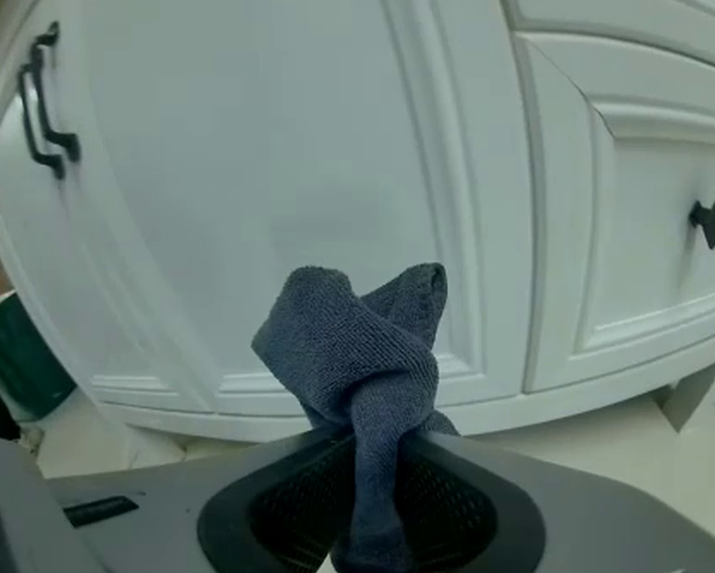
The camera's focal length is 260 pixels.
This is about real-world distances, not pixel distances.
- Distance (the spot at pixel [407, 357], the spot at pixel [168, 208]): 15.6 cm.
- camera proximity the spot at pixel [400, 484] vs the spot at pixel [386, 165]: The spot at pixel [400, 484].
- camera distance difference the spot at pixel [168, 208] vs the spot at pixel [407, 357]: 4.6 cm.
- less depth (the spot at pixel [230, 165] vs the spot at pixel [276, 402]): The spot at pixel [230, 165].
- lens-to-spot at pixel [199, 151] distance: 11.8 cm.
